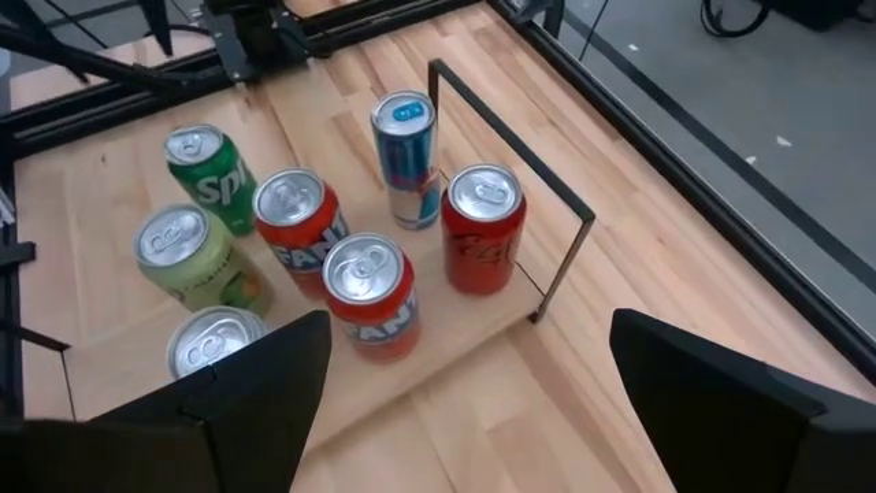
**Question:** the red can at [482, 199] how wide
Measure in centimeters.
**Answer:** 6.0 centimeters

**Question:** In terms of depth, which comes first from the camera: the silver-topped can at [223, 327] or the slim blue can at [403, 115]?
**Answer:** the silver-topped can

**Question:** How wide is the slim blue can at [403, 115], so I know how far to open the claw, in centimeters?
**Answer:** 4.4 centimeters

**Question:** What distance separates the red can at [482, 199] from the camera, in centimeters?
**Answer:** 32.7 centimeters

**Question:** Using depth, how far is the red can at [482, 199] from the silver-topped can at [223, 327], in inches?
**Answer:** 7.7 inches

